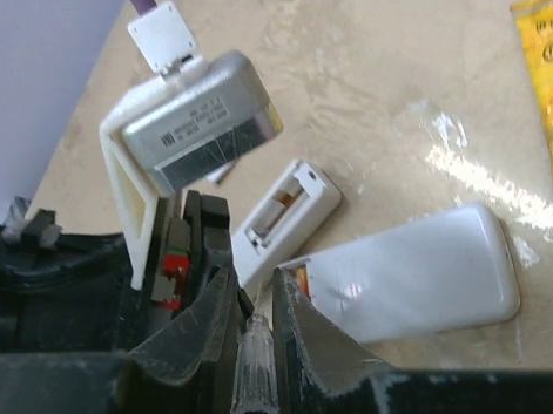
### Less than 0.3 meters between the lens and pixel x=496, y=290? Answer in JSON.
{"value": true}

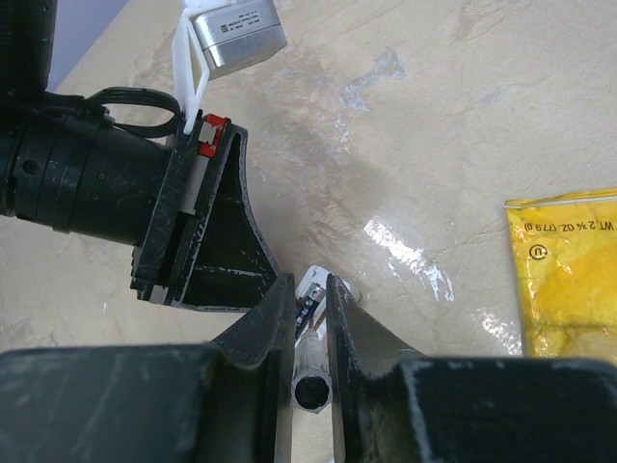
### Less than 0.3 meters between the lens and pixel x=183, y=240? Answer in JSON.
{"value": true}

